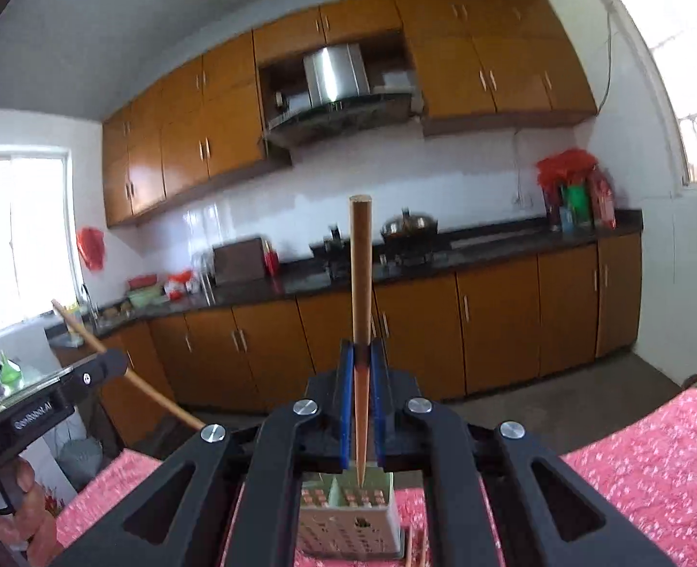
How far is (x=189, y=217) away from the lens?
7.048ft

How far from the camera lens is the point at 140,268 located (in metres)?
2.288

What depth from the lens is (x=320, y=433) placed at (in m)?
0.074

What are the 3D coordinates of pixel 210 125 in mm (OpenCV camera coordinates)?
(-889, -985, 1558)

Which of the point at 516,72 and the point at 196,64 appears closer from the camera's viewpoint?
the point at 516,72

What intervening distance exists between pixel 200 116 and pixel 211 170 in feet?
1.358

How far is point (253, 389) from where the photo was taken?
1643mm

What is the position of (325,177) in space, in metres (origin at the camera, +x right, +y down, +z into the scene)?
(-0.160, -0.698, 1.892)

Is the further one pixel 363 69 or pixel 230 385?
pixel 230 385

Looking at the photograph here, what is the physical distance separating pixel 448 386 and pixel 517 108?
1563 millimetres

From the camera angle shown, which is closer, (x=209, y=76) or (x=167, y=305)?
(x=209, y=76)

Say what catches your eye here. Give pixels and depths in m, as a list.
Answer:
- pale perforated utensil holder (351,526): 0.229 m

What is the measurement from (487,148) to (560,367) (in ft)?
4.701

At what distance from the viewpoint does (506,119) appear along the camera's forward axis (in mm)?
1404

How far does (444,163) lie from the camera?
1736 mm

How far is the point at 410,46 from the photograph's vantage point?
126.6 cm

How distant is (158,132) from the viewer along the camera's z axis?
5.350 feet

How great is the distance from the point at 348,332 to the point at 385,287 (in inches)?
11.47
